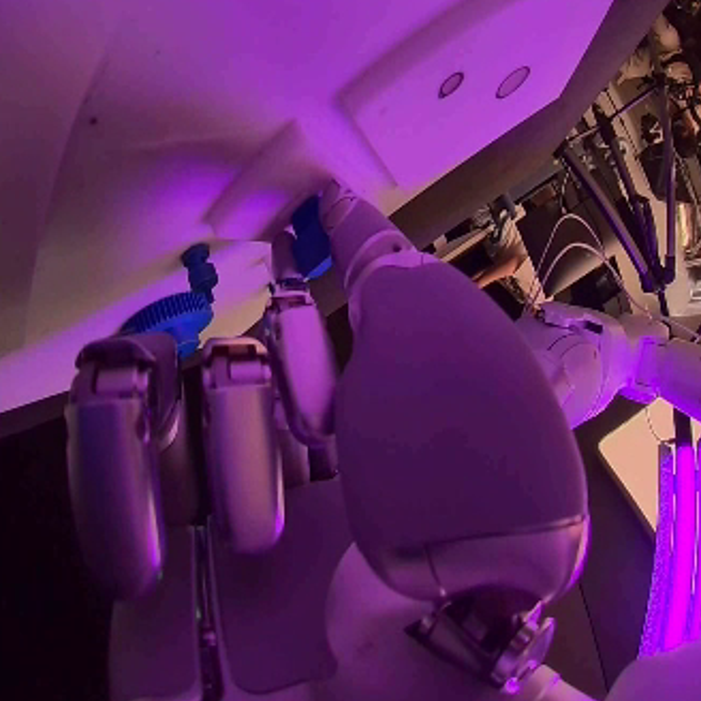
From the look of it, the blue gear located at (172, 321) is 140 mm from the camera.
Depth comparison of point (112, 223) and point (340, 152): the farther is point (340, 152).
The depth at point (157, 310) is 135 mm.
Point (443, 30) has a depth from the camera of 68 mm.
Of point (419, 69) and point (313, 199), the camera is closer to point (419, 69).
The depth at point (197, 112) is 59 mm.
From point (313, 199) to point (419, 69) it is 63 mm.
A straight line from the blue gear located at (172, 321) to point (340, 152) would be 114 mm long.
